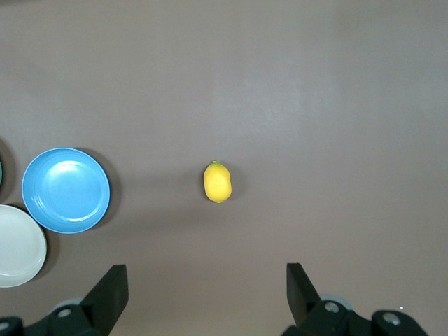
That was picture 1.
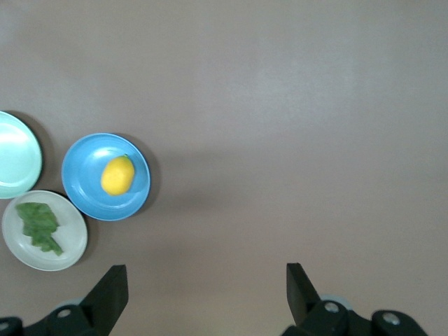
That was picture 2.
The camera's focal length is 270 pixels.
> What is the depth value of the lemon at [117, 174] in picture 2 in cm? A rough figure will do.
56
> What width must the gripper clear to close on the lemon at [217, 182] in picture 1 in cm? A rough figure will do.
6
